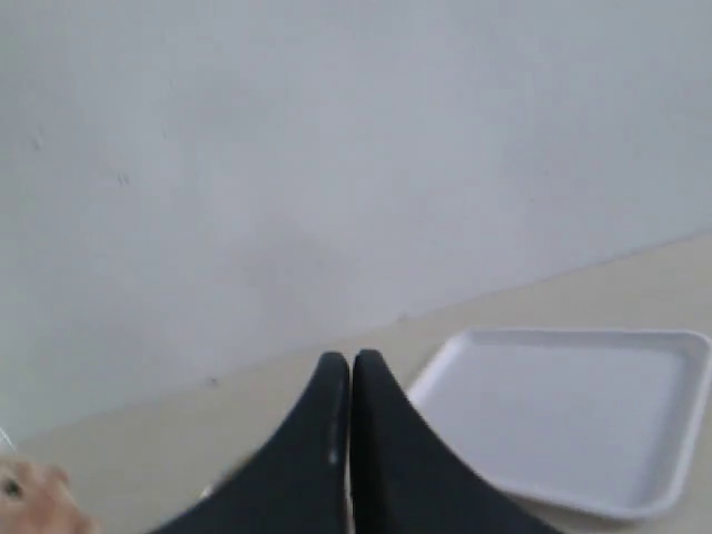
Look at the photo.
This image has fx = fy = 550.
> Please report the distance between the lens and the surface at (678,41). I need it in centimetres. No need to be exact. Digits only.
53
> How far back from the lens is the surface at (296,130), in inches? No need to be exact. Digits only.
26
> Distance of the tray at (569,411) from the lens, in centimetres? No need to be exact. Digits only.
46
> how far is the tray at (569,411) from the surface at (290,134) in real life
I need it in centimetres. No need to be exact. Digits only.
42
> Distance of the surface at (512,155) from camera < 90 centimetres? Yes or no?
Yes.
